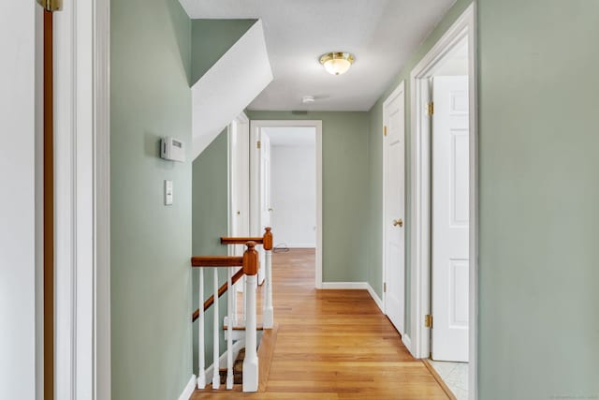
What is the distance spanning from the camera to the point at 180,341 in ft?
5.73

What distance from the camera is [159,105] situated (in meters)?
1.49

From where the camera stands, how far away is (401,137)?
264 centimetres

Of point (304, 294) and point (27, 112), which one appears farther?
point (304, 294)

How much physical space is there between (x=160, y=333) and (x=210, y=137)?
142 cm

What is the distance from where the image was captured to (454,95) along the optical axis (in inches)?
87.7

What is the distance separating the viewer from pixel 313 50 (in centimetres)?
226

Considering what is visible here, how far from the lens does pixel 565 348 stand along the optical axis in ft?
3.31

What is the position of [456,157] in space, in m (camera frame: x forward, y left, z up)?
(2.25, -1.11, 0.30)

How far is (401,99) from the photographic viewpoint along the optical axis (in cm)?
262

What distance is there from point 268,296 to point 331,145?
2025 millimetres

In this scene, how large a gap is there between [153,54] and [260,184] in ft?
8.59

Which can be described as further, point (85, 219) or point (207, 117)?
point (207, 117)

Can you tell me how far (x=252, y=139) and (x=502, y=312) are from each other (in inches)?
123

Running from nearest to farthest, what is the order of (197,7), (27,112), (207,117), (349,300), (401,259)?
(27,112), (197,7), (207,117), (401,259), (349,300)

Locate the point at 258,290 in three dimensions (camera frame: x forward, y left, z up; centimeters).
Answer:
(399, 51, -114)

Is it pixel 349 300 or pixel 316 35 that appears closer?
pixel 316 35

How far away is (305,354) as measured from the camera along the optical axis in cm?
234

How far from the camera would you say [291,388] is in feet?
6.39

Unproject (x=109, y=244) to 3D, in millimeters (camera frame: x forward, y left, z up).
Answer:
(1062, 635, -147)

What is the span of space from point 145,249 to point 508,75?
166cm

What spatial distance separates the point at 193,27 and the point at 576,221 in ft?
6.75

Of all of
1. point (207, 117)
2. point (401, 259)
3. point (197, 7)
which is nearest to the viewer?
point (197, 7)
